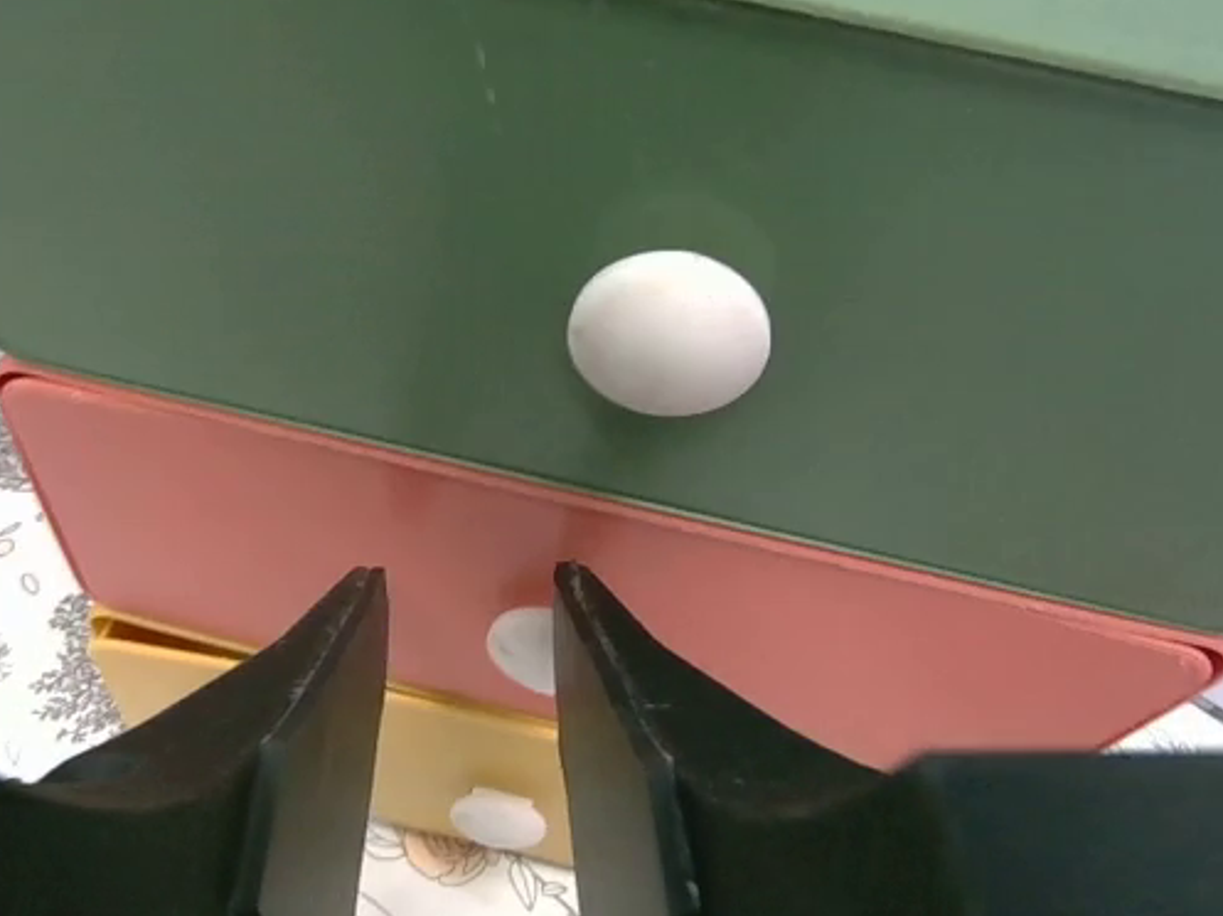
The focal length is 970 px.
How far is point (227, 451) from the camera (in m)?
0.146
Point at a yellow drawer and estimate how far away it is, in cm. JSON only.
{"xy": [444, 749], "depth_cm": 20.4}
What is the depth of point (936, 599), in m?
0.134
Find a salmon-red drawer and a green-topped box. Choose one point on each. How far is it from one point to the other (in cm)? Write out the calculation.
Salmon-red drawer: pixel (205, 520), depth ≈ 16.2 cm
Green-topped box: pixel (291, 144), depth ≈ 10.3 cm
Difference in the image plane ≈ 5.1 cm
Depth difference = 16.2 − 10.3 = 5.9 cm
Distance = √(difference in the image plane² + depth difference²) = √(5.1² + 5.9²) = 7.8 cm
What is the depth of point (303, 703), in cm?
9.1
